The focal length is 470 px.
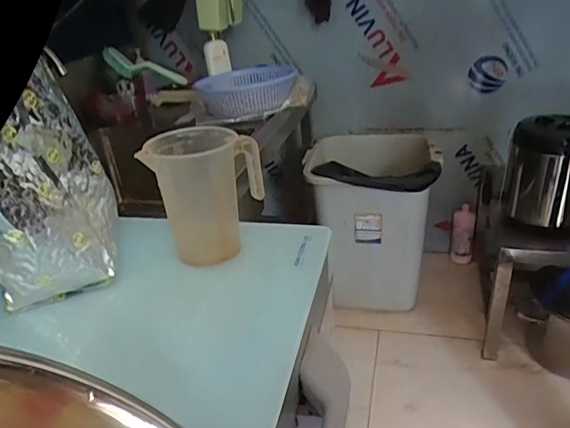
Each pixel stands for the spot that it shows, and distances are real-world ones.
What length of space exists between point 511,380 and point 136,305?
125.1cm

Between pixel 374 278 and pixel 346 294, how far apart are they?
4.17 inches

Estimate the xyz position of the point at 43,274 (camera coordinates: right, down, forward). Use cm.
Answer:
(-22.4, 5.6, 44.0)

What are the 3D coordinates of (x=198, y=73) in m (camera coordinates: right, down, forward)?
(-0.298, -0.486, 1.640)

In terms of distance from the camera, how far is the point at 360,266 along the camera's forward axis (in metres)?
1.530

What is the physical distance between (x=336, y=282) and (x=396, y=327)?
0.787ft

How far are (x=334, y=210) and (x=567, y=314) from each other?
0.683 meters

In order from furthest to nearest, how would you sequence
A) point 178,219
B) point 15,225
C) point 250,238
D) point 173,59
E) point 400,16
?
point 173,59, point 400,16, point 250,238, point 178,219, point 15,225

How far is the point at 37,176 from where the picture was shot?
431mm

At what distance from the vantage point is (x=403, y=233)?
143.3 centimetres

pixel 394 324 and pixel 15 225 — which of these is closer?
pixel 15 225

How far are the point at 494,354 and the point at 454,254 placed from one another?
0.479 meters

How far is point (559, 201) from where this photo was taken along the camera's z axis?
1.354m

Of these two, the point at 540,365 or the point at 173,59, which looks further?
the point at 173,59

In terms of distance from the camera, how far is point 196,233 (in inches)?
19.30

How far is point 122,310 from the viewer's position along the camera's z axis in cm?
48.1

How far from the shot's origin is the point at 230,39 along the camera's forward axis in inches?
63.45

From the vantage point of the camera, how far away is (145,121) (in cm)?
144.2

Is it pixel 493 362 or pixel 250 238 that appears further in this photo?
pixel 493 362

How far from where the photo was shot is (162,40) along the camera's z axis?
166.8 centimetres

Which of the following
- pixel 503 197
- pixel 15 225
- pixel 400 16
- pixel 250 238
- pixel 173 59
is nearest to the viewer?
pixel 15 225

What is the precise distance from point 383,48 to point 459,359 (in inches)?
38.89

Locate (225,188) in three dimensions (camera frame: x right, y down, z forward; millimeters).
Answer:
(-60, -26, 485)
